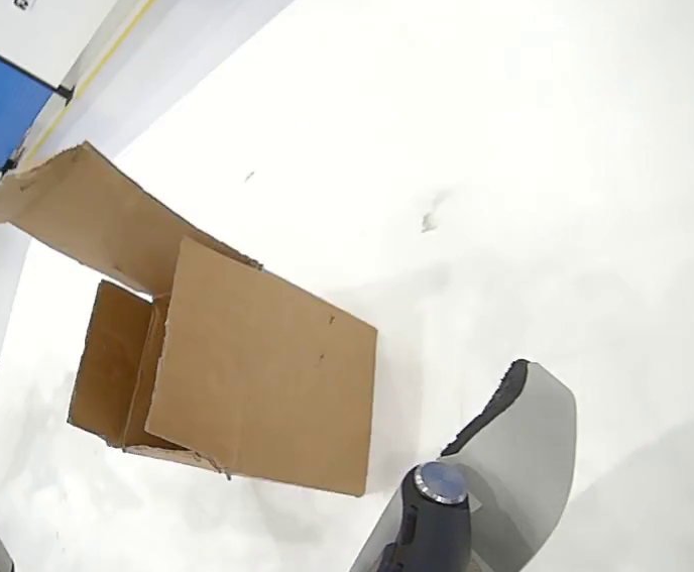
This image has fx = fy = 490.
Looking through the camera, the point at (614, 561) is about 163 mm away.
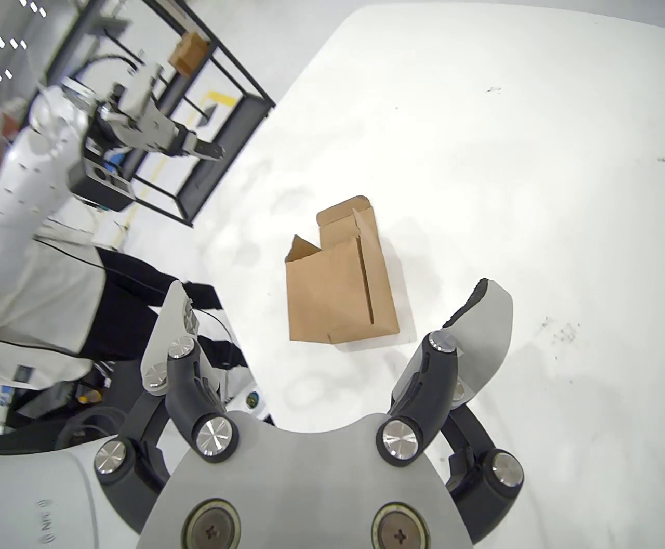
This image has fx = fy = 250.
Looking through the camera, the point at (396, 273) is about 275 mm away.
